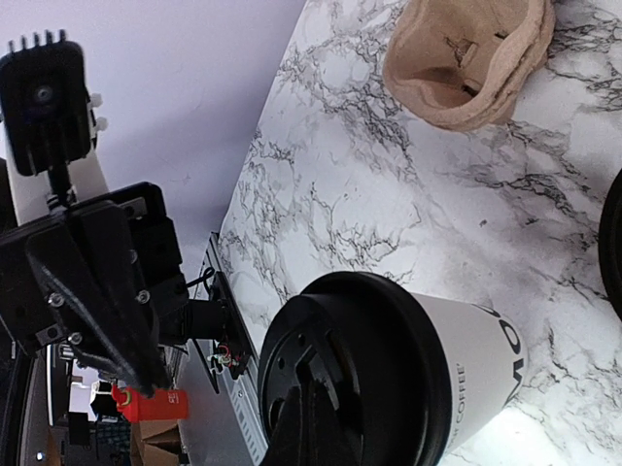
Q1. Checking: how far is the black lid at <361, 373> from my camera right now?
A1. The black lid at <361, 373> sits about 8.0 cm away.

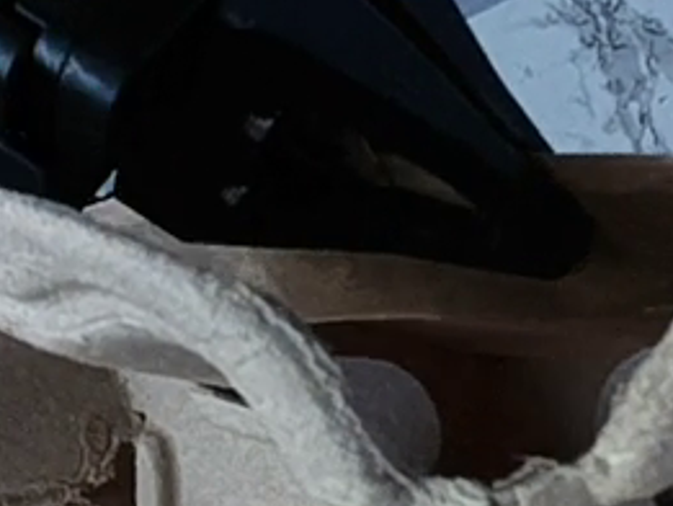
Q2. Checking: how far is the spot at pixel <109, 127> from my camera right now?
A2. The spot at pixel <109, 127> sits about 11.7 cm away.

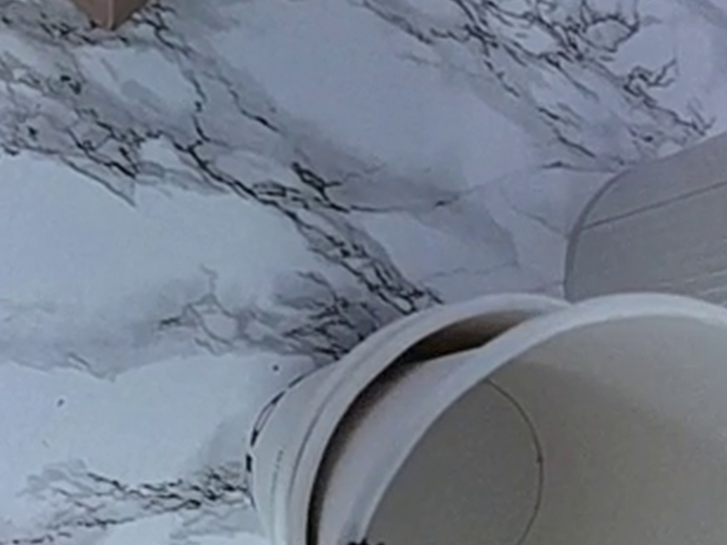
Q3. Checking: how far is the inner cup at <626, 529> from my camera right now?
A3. The inner cup at <626, 529> sits about 15.5 cm away.

